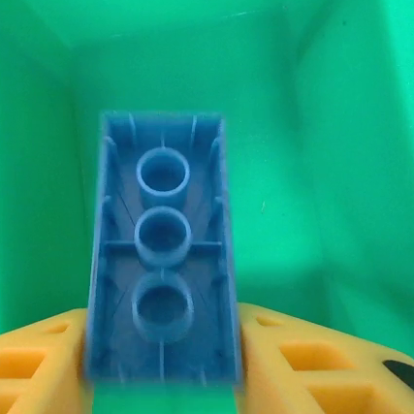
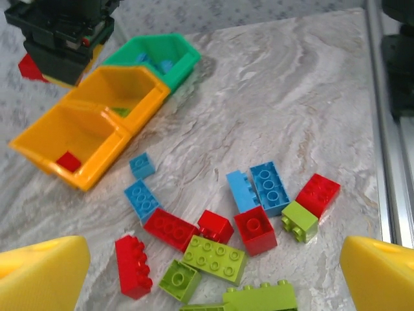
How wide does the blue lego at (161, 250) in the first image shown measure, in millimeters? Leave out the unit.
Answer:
32
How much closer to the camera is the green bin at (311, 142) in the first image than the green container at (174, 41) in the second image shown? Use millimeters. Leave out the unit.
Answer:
399
